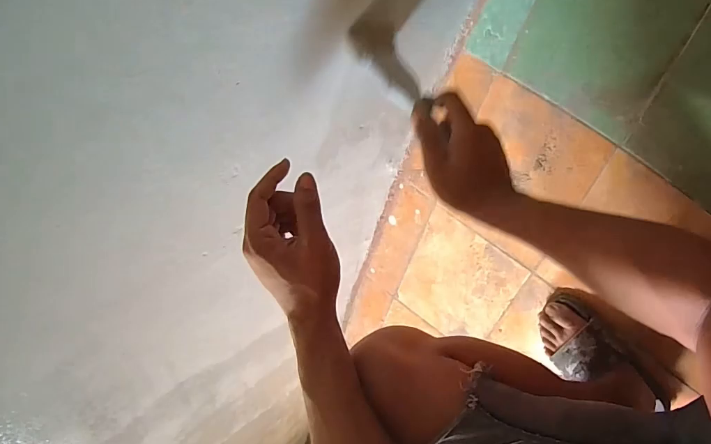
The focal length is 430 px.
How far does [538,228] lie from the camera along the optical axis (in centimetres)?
35.8

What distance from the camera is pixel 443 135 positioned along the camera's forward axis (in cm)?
40.4

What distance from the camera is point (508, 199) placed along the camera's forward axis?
38.0 centimetres

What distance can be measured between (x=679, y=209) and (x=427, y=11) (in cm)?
41.6

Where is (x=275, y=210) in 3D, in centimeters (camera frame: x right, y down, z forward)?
(-7.8, -1.1, 41.1)

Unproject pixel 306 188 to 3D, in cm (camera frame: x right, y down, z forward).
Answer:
(-4.5, -3.0, 38.5)

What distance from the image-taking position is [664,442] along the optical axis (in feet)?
1.088

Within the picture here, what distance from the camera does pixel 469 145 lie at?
1.299 feet

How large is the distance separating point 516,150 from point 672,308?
0.374 m

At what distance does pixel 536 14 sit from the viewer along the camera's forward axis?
489 mm

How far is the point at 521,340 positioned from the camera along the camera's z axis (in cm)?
70.2

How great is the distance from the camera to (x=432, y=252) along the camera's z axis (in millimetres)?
767

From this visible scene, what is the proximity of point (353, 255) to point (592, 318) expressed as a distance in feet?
1.492

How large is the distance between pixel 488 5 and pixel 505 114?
16.3cm

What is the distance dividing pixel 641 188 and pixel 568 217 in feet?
0.805

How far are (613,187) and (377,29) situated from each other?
373 millimetres

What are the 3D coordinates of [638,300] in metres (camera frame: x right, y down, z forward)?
(0.221, 0.065, 0.283)

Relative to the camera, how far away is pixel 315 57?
404mm
